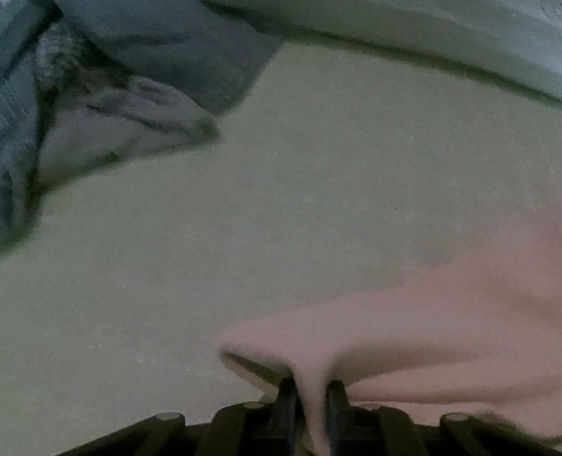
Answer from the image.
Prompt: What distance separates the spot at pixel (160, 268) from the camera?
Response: 26.3 centimeters

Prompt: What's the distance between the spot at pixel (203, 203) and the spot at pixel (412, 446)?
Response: 25.4 centimeters

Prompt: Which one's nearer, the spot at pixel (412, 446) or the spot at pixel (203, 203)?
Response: The spot at pixel (412, 446)

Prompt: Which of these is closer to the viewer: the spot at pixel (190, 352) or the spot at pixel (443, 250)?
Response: The spot at pixel (190, 352)

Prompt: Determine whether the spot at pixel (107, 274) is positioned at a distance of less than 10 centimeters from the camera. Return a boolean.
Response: False

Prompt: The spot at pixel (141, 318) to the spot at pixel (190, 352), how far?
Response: 4.2 centimeters

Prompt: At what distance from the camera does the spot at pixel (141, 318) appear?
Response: 23.9 centimeters

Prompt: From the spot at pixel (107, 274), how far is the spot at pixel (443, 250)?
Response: 24.2 centimeters

